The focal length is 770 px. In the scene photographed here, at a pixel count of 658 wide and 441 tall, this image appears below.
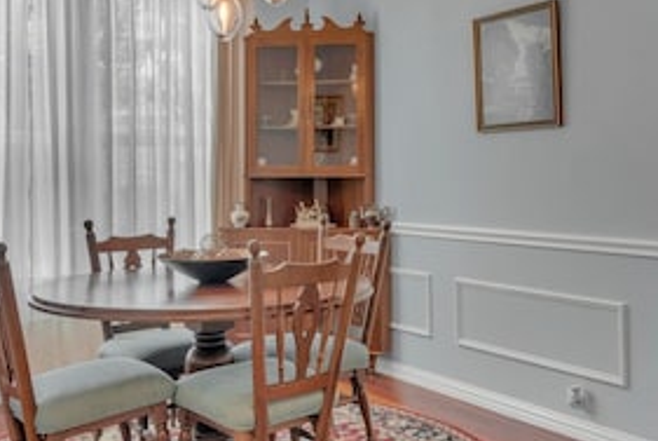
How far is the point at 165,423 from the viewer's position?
8.94 feet

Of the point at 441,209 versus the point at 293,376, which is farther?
the point at 441,209

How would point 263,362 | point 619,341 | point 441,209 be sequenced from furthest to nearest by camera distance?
point 441,209, point 619,341, point 263,362

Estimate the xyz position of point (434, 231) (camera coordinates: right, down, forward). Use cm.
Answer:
(59, 6, 423)

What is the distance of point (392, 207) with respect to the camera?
4554 mm

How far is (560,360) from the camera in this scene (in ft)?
11.5

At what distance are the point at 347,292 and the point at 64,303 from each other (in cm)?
93

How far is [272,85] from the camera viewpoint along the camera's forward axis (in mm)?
4694

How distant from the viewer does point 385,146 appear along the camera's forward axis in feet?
15.1

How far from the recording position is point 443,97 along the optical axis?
4.13m

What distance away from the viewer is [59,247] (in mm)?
4290

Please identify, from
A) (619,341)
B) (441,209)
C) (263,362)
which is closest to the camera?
(263,362)

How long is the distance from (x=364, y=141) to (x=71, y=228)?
172 centimetres

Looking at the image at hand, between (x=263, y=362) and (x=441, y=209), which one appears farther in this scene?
(x=441, y=209)

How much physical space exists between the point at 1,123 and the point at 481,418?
2.88m

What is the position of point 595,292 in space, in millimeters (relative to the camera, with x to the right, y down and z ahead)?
(1173, 312, 3299)

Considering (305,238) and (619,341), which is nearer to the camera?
(619,341)

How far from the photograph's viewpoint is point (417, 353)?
4402 millimetres

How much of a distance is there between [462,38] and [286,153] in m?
1.33

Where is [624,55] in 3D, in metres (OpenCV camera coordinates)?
(1.24, -0.69, 3.12)

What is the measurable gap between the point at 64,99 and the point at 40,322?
3.99 feet

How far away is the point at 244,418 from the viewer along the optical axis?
246cm

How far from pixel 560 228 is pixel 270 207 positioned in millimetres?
2024
